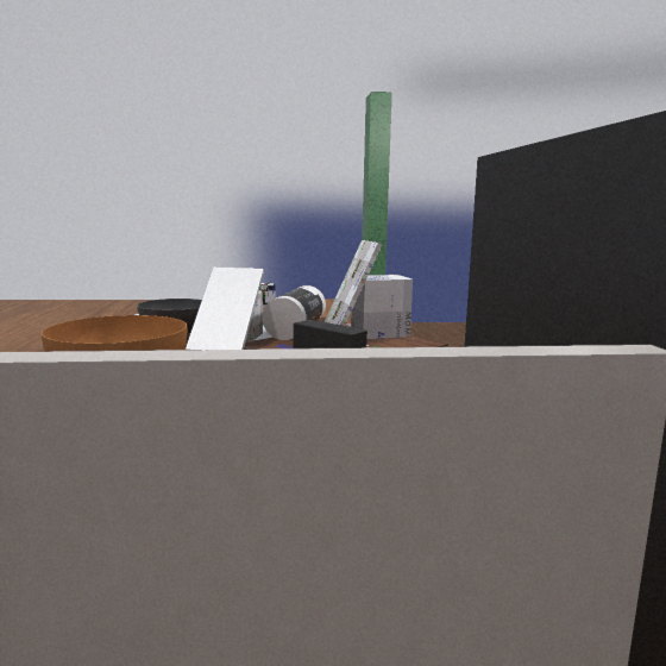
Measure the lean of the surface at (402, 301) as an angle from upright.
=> About 0 deg
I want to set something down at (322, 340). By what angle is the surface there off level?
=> About 90 deg
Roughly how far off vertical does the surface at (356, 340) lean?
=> About 1 deg
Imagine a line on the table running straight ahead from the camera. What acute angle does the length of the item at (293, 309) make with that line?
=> About 13 deg
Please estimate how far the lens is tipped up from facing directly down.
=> About 78 deg
